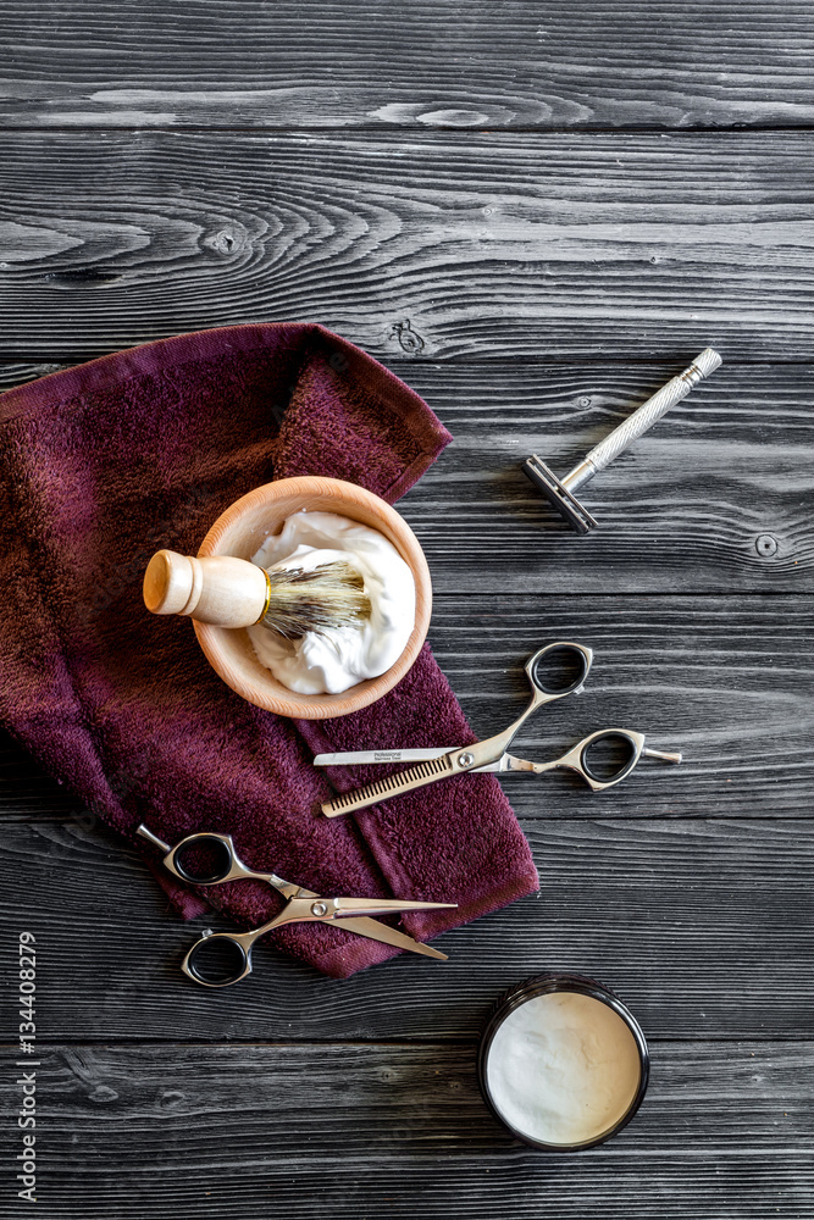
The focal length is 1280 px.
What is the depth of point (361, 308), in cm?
63.9
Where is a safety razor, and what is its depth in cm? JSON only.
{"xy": [615, 443], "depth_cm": 62.5}
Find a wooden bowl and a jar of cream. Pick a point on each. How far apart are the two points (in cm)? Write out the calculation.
Wooden bowl: pixel (247, 543), depth: about 58.5 cm
Jar of cream: pixel (563, 1063), depth: about 62.9 cm
Gap in the image plane: about 29.4 cm
Depth gap = 62.9 - 58.5 = 4.4 cm
Straight-line distance = sqrt(gap in the image plane^2 + depth gap^2) = sqrt(29.4^2 + 4.4^2) = 29.7 cm
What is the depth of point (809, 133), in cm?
64.8
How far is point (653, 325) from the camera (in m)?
0.65
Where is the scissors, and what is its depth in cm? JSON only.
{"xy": [497, 747], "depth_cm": 62.7}
